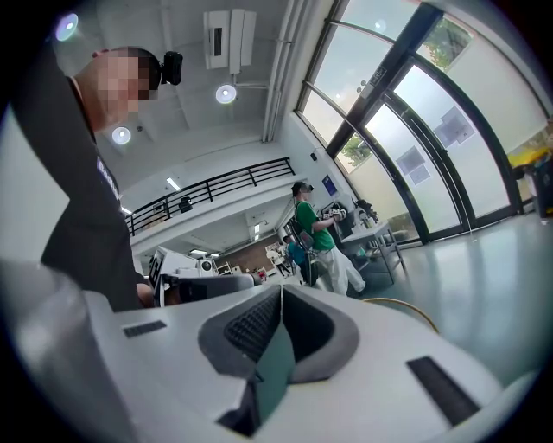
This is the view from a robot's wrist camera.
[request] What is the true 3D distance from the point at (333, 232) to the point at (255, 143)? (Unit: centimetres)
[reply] 380.5 centimetres
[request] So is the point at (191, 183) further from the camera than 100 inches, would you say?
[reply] yes
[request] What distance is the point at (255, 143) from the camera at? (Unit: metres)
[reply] 4.079 metres
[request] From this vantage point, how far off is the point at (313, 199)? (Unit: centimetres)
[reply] 363.7 centimetres
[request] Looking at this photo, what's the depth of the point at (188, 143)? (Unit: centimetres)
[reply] 345.2 centimetres
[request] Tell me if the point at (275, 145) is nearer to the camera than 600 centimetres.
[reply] yes
